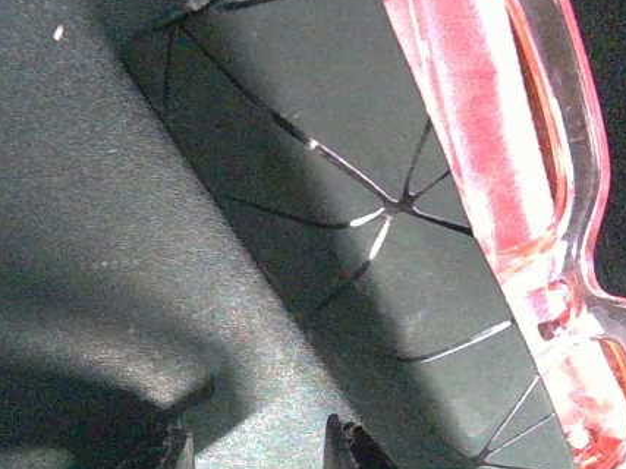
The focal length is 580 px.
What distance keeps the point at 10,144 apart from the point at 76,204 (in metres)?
0.012

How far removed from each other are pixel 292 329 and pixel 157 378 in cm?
2.7

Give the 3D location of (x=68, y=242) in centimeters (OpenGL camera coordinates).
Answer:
(-3.4, -0.1, -7.8)

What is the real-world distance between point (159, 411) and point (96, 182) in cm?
3.8

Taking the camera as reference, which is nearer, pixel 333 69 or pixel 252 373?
pixel 333 69

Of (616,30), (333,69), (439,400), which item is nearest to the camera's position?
(333,69)

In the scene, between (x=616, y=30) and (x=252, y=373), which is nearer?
(x=252, y=373)

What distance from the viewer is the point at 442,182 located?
81 mm

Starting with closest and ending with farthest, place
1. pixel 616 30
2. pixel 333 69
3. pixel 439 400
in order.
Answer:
1. pixel 333 69
2. pixel 439 400
3. pixel 616 30

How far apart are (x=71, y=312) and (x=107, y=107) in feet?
0.097

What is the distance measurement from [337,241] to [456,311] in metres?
0.024

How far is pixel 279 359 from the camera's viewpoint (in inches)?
4.15

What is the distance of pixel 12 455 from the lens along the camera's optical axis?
0.252 feet

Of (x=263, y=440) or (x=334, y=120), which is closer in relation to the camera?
(x=334, y=120)

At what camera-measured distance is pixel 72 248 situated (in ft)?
0.257

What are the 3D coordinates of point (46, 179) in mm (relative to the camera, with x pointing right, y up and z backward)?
(-36, 7, -75)

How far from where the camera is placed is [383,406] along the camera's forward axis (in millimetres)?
102

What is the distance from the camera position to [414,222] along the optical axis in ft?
0.261

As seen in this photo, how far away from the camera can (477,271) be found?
8.8 cm

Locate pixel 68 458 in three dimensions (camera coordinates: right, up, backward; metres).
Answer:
(-0.037, -0.034, -0.082)

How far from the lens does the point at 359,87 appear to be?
7.0cm

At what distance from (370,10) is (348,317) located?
0.141 feet

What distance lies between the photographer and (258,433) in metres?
0.105
